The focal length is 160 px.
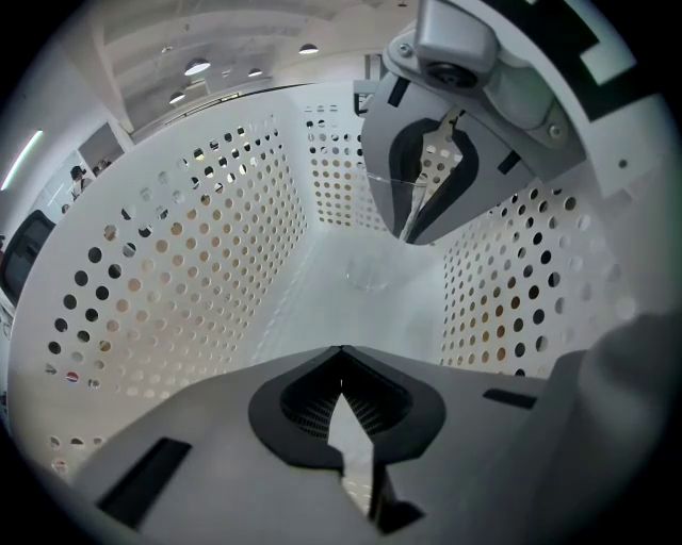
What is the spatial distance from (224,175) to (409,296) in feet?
0.918

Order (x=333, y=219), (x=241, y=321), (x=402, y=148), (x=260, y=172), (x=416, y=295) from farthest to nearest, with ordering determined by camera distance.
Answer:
(x=333, y=219) → (x=416, y=295) → (x=241, y=321) → (x=260, y=172) → (x=402, y=148)

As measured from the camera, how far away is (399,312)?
227mm

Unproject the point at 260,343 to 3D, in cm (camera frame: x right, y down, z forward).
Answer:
(-11.9, 11.3, 21.8)

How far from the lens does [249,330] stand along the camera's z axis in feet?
0.688

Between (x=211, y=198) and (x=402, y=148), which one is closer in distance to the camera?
(x=402, y=148)

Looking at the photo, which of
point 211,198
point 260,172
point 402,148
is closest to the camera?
point 402,148

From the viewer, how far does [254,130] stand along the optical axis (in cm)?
13.3

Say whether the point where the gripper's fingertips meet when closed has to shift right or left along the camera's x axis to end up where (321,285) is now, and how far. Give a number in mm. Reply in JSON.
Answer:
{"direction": "left", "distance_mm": 38}

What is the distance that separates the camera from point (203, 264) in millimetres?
128

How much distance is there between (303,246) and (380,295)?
0.167 meters

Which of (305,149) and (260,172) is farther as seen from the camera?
(305,149)

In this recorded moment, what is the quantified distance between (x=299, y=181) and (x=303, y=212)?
57mm

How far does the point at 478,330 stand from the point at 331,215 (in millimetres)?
277

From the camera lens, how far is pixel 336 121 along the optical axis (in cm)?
15.9

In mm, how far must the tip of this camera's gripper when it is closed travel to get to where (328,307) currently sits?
139

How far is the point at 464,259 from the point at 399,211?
150 millimetres

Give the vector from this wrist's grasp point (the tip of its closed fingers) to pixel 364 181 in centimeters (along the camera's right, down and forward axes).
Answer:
(1.0, -11.4, -0.7)

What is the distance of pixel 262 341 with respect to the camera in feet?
0.724

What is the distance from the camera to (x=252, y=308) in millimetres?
210

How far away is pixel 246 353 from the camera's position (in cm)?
20.1

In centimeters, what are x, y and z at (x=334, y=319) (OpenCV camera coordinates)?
(-0.8, 7.7, 23.6)

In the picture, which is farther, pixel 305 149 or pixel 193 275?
pixel 305 149

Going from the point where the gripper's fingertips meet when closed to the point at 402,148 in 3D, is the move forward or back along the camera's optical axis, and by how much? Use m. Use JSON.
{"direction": "back", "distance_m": 0.029}

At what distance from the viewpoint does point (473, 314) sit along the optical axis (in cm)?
14.0

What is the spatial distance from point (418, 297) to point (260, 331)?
247 millimetres

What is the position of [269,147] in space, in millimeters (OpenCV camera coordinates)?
(-87, -151, 162)
